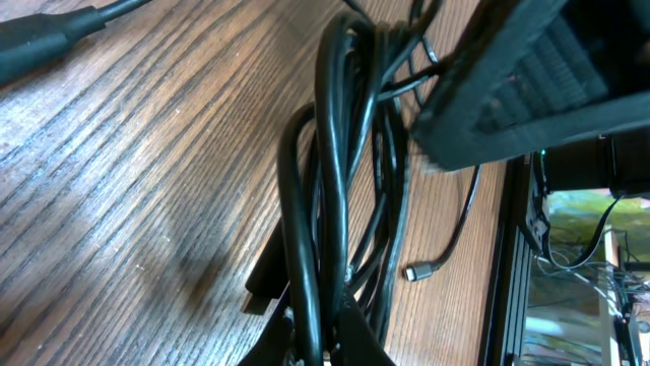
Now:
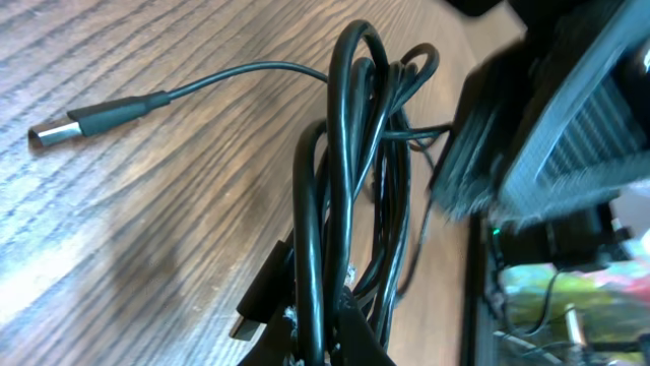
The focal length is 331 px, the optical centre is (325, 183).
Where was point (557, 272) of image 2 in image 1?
[615, 198]
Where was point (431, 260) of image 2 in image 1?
[462, 187]
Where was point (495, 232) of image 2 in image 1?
[541, 152]
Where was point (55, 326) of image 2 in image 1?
out of view
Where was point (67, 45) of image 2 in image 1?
out of view
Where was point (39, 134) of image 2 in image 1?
out of view
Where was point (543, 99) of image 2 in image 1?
moved
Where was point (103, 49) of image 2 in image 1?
out of view
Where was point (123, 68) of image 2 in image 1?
out of view
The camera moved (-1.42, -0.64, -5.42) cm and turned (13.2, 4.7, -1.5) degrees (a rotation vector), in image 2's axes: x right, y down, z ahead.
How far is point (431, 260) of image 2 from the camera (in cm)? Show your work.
In image 1: (462, 187)
Lens distortion: small
Without the rotation = (462, 187) rotated by (-13.2, -4.7, 1.5) degrees = (434, 267)
Disparity in y = 267 − 260 = 7 px, too small to triangulate
Depth ≈ 36.2 cm
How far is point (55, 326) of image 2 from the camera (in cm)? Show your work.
In image 1: out of view, so can't triangulate
Depth ≈ 11.4 cm
